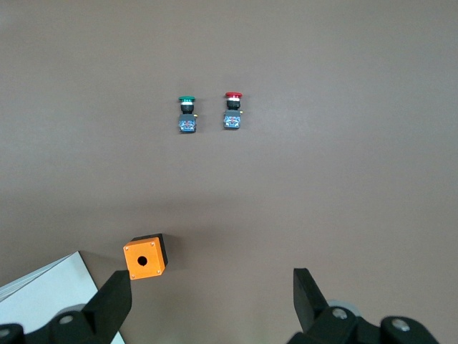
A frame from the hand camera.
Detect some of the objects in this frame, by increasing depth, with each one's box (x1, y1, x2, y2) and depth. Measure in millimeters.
- white paper: [0, 252, 97, 333], 483 mm
- orange box: [124, 234, 168, 280], 609 mm

